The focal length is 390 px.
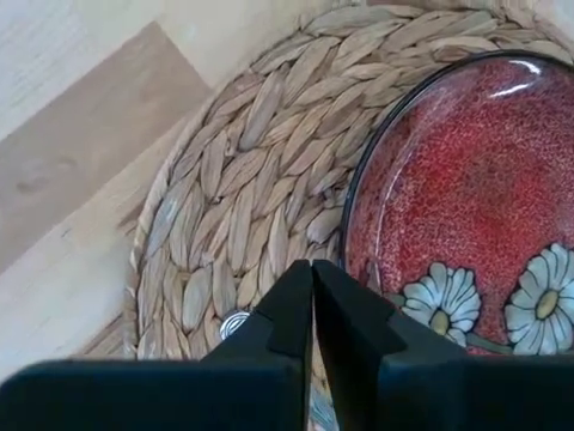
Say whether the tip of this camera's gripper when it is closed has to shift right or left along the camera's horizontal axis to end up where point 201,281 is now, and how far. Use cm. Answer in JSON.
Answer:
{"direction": "left", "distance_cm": 4.9}

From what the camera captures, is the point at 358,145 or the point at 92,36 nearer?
the point at 92,36

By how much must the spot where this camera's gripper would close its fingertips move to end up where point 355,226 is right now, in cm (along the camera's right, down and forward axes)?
(2.7, -1.3, 8.5)

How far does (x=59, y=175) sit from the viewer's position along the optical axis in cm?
17.6

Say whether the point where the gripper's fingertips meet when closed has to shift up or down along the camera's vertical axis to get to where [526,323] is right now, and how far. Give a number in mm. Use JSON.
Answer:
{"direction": "down", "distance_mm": 47}

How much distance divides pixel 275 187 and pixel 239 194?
1.9cm

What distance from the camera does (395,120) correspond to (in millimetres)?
191

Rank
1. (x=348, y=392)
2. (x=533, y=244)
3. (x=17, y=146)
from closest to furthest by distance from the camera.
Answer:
1. (x=348, y=392)
2. (x=17, y=146)
3. (x=533, y=244)

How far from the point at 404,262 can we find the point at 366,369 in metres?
0.16

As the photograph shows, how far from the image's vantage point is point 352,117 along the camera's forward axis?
0.21 meters

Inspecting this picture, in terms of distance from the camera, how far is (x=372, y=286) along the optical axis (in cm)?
20.2

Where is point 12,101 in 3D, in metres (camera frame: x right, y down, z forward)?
(-0.123, -0.051, 0.168)

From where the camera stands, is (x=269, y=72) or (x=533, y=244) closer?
(x=269, y=72)

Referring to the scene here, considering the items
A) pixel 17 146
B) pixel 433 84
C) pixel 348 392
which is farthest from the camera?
pixel 433 84

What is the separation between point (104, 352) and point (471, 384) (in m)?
0.19

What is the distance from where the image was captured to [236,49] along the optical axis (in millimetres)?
194

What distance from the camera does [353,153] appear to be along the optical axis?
213 millimetres

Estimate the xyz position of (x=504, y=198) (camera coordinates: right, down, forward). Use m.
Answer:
(0.126, -0.010, 0.230)

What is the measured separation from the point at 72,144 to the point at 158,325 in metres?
0.09

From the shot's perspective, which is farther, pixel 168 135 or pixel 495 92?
pixel 495 92

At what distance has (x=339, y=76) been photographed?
210 mm

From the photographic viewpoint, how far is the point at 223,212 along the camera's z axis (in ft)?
0.64

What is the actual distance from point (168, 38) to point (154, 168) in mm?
62

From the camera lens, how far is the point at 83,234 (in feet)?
0.59

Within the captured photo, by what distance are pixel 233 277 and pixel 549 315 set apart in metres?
0.20

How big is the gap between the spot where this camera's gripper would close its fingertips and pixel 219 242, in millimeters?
93

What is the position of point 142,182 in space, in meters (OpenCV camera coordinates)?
(-0.069, -0.016, 0.185)
